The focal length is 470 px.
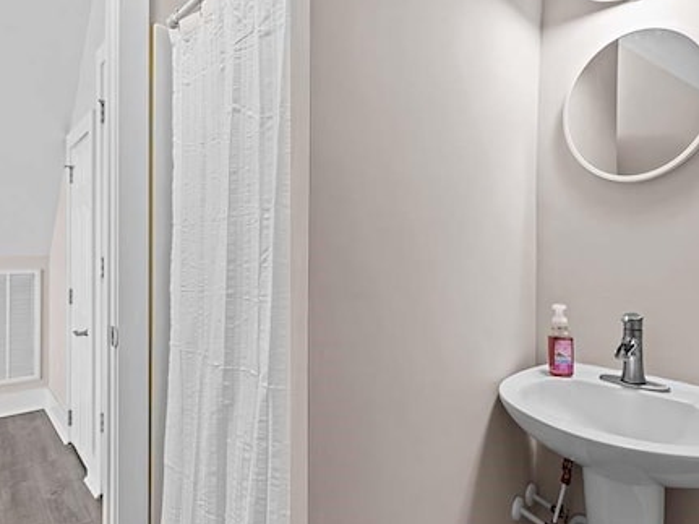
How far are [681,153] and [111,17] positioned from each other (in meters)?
1.70

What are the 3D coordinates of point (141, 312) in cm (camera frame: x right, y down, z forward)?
(-65, 16, 152)

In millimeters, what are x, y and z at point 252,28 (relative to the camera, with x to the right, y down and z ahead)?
(-239, -582, 1189)

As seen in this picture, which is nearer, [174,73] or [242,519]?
[242,519]

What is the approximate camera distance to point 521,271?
144cm

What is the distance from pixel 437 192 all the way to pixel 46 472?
3067 millimetres

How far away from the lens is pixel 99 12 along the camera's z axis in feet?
9.08

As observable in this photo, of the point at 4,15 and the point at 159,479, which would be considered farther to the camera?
the point at 4,15

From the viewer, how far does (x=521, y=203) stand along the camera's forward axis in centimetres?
145

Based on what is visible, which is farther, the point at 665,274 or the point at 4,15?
the point at 4,15

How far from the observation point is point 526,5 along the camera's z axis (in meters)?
1.42

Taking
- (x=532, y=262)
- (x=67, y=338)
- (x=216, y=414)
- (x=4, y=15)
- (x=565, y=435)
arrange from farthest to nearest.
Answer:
(x=67, y=338)
(x=4, y=15)
(x=532, y=262)
(x=216, y=414)
(x=565, y=435)

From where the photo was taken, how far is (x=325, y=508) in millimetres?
887

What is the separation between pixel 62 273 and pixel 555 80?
3545 millimetres

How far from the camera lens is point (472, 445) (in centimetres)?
122

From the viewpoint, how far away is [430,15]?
42.8 inches

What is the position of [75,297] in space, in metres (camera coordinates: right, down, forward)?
(-1.75, 0.23, 3.14)

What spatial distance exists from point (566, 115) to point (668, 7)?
0.36 meters

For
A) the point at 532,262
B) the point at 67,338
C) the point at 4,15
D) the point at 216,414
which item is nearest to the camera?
the point at 216,414

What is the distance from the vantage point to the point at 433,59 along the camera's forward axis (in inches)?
43.4

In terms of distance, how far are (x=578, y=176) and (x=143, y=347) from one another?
1.46 metres

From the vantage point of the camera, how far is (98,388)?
2.39 metres

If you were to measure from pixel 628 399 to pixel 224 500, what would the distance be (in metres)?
1.07
